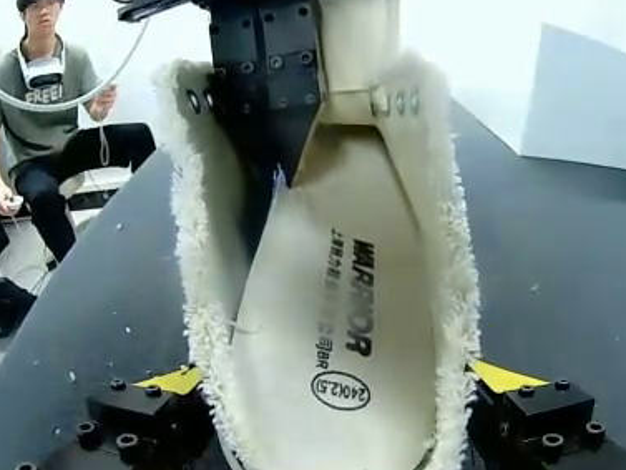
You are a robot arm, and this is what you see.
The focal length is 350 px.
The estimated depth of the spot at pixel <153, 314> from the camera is 158 mm.
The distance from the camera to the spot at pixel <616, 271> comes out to 163 mm.
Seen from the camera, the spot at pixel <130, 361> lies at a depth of 135 mm.
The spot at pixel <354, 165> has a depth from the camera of 145 mm.
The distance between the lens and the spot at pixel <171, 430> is 70 mm.
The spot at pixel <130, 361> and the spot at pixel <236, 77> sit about 130 mm from each other.
